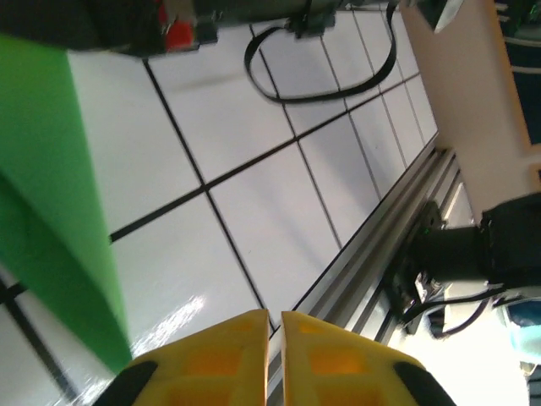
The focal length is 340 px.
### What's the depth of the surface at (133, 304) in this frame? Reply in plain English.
Depth: 0.148m.

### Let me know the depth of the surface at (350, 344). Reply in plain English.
0.071m, roughly.

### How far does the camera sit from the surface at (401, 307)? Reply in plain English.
Estimated at 0.326m.

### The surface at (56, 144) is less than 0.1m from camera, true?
No

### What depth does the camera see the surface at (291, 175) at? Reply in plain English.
Roughly 0.247m.

